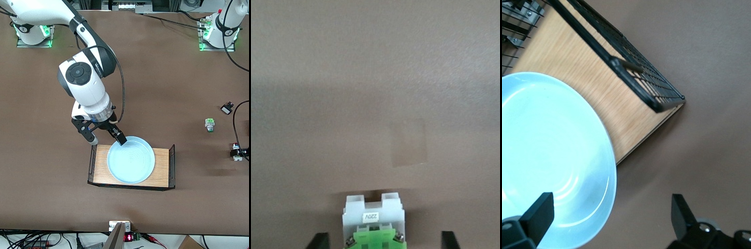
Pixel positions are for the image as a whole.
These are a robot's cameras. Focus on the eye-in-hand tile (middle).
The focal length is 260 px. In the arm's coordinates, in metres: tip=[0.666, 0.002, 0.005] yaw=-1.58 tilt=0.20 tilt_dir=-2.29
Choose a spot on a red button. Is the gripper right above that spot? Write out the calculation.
Red button: pixel (374, 246)
Going straight down, the gripper lands at: (386, 243)
Error right in the picture ≈ -0.008 m
Error up in the picture ≈ 0.005 m
Picture right, in the arm's axes = (cos(yaw), sin(yaw)) = (cos(-1.58), sin(-1.58)) = (-0.009, -1.000)
Picture up, in the arm's axes = (-sin(yaw), cos(yaw)) = (1.000, -0.009)
Move = error right × picture right + error up × picture up = -0.008 × (-0.009, -1.000) + 0.005 × (1.000, -0.009) = (0.005, 0.008) m
New position = tip + move = (0.666, 0.002) + (0.005, 0.008) = (0.671, 0.010) m
Distance to move = √(0.005² + 0.008²) = 0.009 m
Lined up (within 0.02 m)? 0.009 < 0.02, so yes
